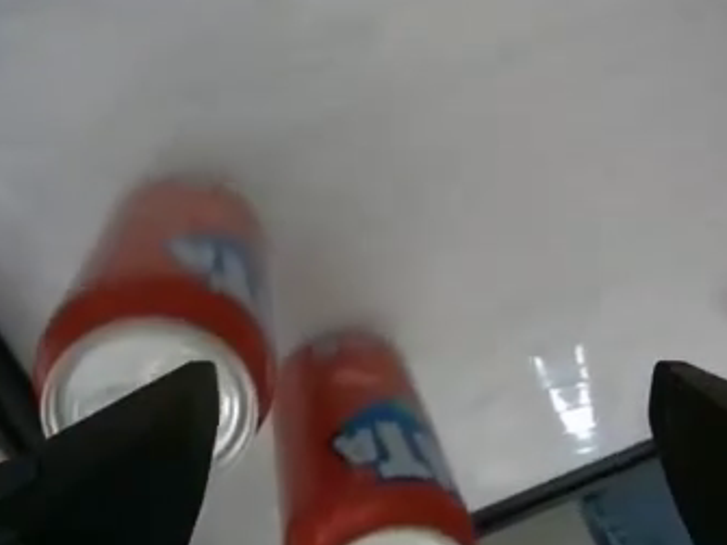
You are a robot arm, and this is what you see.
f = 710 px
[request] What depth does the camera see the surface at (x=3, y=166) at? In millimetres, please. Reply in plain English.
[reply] Relative to the camera, the surface at (x=3, y=166) sits at a depth of 270 mm.
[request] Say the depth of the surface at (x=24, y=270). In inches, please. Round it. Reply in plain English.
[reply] Looking through the camera, the surface at (x=24, y=270) is about 11 in away.
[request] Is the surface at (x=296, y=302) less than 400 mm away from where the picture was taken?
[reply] Yes
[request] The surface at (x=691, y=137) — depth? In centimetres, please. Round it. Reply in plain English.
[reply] The camera sees the surface at (x=691, y=137) at a depth of 31 cm.
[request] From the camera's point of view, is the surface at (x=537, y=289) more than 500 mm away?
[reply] No
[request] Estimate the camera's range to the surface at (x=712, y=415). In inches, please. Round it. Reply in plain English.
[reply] Relative to the camera, the surface at (x=712, y=415) sits at a depth of 3 in.
